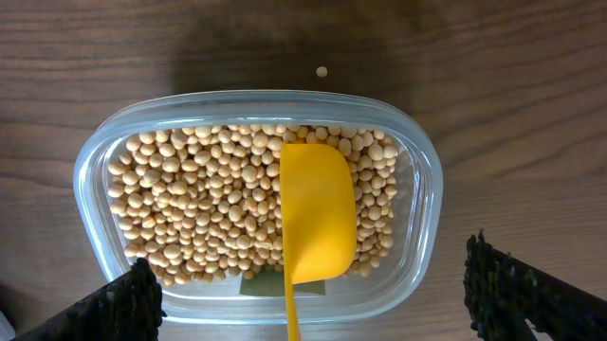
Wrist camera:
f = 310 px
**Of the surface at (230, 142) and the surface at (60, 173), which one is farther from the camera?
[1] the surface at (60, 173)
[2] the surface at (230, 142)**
1

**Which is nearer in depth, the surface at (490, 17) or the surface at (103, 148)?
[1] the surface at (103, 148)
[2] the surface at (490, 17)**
1

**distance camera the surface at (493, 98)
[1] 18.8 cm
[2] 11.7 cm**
1

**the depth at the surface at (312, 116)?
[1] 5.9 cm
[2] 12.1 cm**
2

